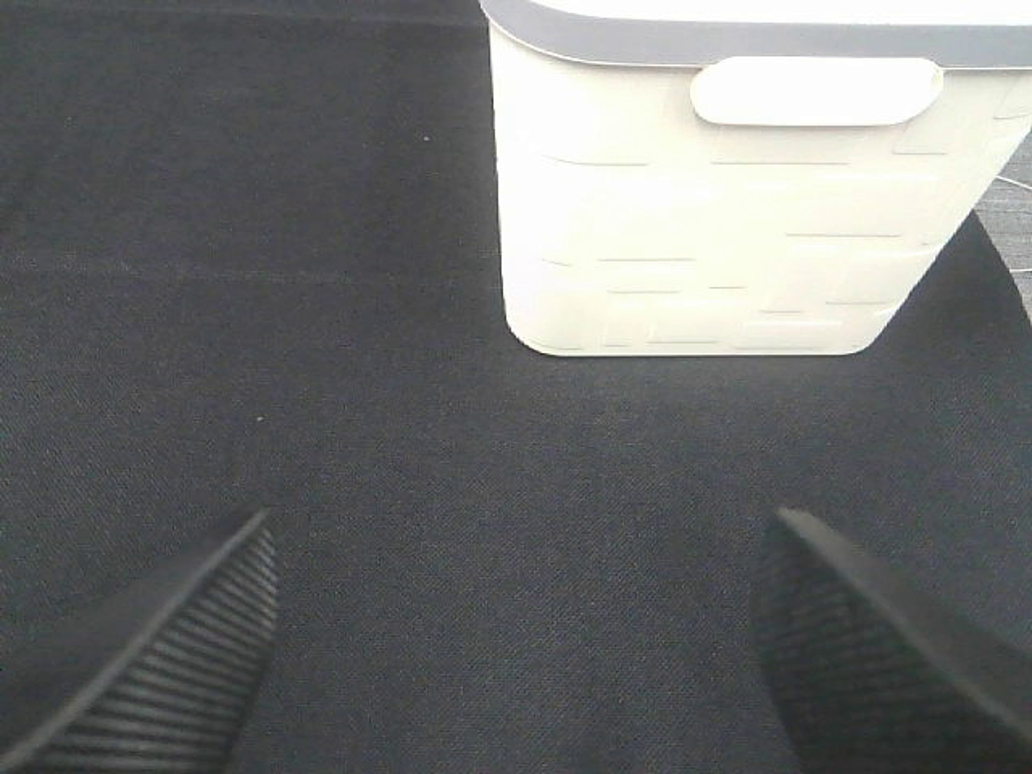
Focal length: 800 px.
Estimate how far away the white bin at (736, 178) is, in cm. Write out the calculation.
Real size ≈ 20.8 cm
Edge pixels: (499, 177), (992, 177)
Apparent size = 992 - 499 = 493 px
Depth = focal length * real size / apparent size = 800 * 20.8 / 493 = 33.8 cm
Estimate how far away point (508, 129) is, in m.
0.33
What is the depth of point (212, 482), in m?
0.40
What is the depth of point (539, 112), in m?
0.31
